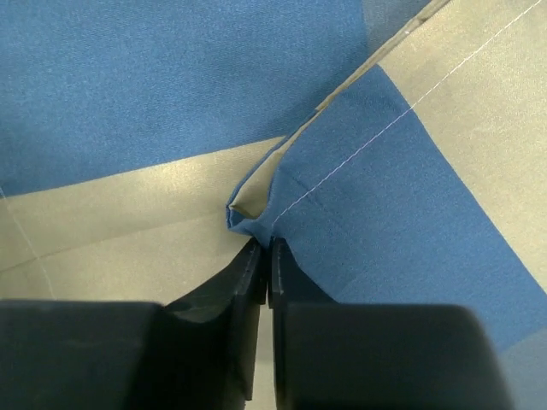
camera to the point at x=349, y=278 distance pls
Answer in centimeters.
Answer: Roughly 15.8 centimeters.
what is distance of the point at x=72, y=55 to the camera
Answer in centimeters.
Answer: Depth: 12.1 centimeters.
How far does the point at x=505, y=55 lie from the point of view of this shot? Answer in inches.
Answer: 5.5 inches from the camera.
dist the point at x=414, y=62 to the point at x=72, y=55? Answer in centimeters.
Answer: About 13.1 centimeters apart.
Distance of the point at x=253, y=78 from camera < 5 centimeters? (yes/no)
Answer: no
